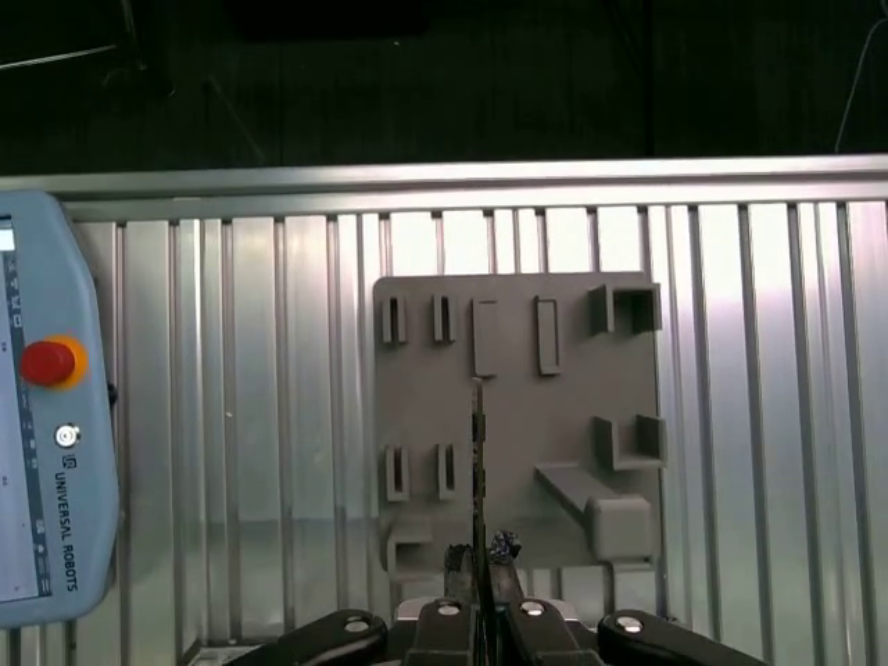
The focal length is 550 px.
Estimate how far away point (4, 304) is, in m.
0.370
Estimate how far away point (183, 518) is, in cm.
40.1
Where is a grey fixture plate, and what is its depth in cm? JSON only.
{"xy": [570, 416], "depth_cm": 40.5}
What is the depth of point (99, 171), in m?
1.233
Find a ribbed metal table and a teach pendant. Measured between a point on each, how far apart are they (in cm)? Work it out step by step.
Ribbed metal table: pixel (777, 416), depth ≈ 41.5 cm
Teach pendant: pixel (42, 458), depth ≈ 36.5 cm
Offset across the image ≈ 52.5 cm
Depth offset = 41.5 - 36.5 = 5.0 cm
Straight-line distance = √(offset across the image² + depth offset²) = √(52.5² + 5.0²) = 52.7 cm
